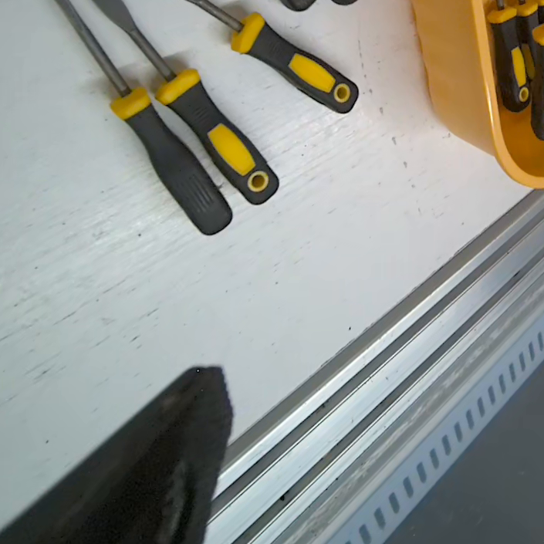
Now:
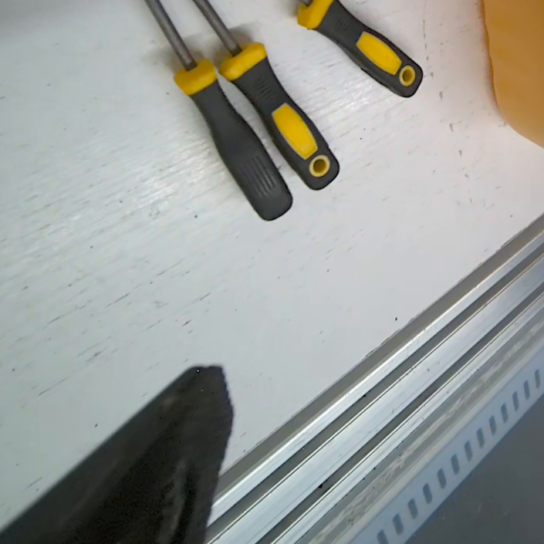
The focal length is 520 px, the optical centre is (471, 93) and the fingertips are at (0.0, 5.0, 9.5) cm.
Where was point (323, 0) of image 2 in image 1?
[253, 25]
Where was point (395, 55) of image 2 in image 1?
[328, 74]
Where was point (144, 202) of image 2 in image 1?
[87, 223]
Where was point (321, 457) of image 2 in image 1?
[281, 469]
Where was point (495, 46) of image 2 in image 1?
[428, 53]
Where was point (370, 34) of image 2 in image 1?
[302, 55]
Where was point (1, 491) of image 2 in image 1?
out of view
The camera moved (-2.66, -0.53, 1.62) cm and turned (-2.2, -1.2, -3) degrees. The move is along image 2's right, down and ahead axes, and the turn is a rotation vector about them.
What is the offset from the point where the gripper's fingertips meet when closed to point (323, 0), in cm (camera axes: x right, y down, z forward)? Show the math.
Match in image 1: (253, 25)
Lens distortion: small
Corrected for the turn = (253, 25) rotated by (2.2, 1.2, 3) degrees = (269, -6)
Parallax in x = 269 − 323 = -54 px
Pixels from centre = 269 − 471 = -202 px
Depth = (focal length × move right − pixels from centre × move ahead) ÷ parallax = (520 × (-2.66) − (-202) × 1.62) ÷ (-54) = (-1383.2 − (-327.24)) ÷ (-54) = -1055.96 ÷ (-54) = 19.6 cm
Right of the camera ≈ -5.6 cm
Down from the camera ≈ -3.3 cm
From the fingertips = (right, down, depth) − fingertips = (-5.6, -3.3, 19.6) − (0.0, 5.0, 9.5) = (-5.6, -8.3, 10.1) cm
Between the fingers? no
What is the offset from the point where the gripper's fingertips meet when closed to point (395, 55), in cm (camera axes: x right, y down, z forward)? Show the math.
Match in image 1: (328, 74)
Lens distortion: small
Corrected for the turn = (328, 74) rotated by (2.2, 1.2, 3) degrees = (341, 47)
Parallax in x = 341 − 395 = -54 px
Pixels from centre = 341 − 471 = -130 px
Depth = (focal length × move right − pixels from centre × move ahead) ÷ parallax = (520 × (-2.66) − (-130) × 1.62) ÷ (-54) = (-1383.2 − (-210.6)) ÷ (-54) = -1172.6 ÷ (-54) = 21.7 cm
Right of the camera = (x − centre x) × depth ÷ focal length = (395 − 471) × 21.7 ÷ 520 = -3.2 cm
Down from the camera = (y − centre y) × depth ÷ focal length = (55 − 93) × 21.7 ÷ 520 = -1.6 cm
From the fingertips = (right, down, depth) − fingertips = (-3.2, -1.6, 21.7) − (0.0, 5.0, 9.5) = (-3.2, -6.6, 12.2) cm
Between the fingers? no
